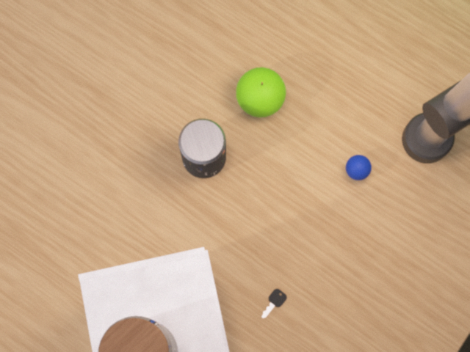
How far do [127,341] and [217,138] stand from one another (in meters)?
0.450

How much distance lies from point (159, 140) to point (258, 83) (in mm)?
196

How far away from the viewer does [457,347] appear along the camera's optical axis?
4.259ft

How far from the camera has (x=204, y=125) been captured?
126.1 cm

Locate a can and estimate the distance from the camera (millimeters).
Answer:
(203, 147), 1253 millimeters

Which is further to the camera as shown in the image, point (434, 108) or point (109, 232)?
point (109, 232)

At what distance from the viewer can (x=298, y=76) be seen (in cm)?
139.6

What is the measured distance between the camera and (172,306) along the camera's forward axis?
3.366ft

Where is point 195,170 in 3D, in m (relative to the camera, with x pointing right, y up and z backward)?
(-0.063, 0.009, -1.301)

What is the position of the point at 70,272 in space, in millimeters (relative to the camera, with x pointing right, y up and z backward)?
(-268, -157, -1319)

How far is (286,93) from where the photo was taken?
1.342 meters

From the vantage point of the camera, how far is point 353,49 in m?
1.408

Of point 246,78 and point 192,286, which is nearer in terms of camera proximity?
point 192,286

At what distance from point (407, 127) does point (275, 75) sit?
236 mm

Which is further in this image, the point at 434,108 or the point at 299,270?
the point at 299,270

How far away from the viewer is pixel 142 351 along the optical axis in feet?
2.902

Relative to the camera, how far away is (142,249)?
132.8 cm

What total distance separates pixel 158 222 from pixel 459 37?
24.09 inches
